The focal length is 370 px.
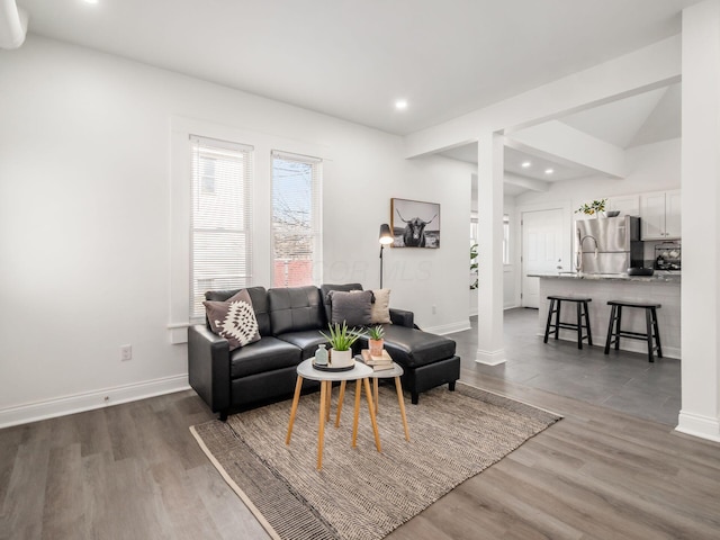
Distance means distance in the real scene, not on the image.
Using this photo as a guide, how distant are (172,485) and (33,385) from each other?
1.69m

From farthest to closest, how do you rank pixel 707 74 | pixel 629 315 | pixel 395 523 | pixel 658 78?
pixel 629 315, pixel 658 78, pixel 707 74, pixel 395 523

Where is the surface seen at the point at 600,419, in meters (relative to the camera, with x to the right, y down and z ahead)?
(1.80, 1.11, 2.76)

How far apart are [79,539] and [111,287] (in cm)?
199

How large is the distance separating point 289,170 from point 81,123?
187 centimetres

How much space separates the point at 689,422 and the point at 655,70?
2673 millimetres

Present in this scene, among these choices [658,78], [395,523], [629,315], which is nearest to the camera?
[395,523]

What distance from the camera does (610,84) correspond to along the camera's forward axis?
10.5 ft

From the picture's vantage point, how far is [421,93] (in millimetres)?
3854

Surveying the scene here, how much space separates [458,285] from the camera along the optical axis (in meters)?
6.10

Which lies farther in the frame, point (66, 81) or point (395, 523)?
point (66, 81)

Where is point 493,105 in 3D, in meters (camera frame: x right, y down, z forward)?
(1.48, -1.82, 4.09)

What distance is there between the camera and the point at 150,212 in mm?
3250

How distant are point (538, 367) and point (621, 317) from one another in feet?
5.60

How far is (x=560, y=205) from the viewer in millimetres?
7902

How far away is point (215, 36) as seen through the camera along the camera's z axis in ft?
9.32

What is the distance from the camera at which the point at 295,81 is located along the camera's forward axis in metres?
3.56

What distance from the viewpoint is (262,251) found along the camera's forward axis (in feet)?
12.8

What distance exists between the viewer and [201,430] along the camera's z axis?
259cm

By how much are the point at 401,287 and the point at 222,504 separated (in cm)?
376

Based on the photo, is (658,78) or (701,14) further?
(658,78)

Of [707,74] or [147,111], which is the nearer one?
[707,74]

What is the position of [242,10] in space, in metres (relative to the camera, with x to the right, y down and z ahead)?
(-0.81, -1.78, 2.54)
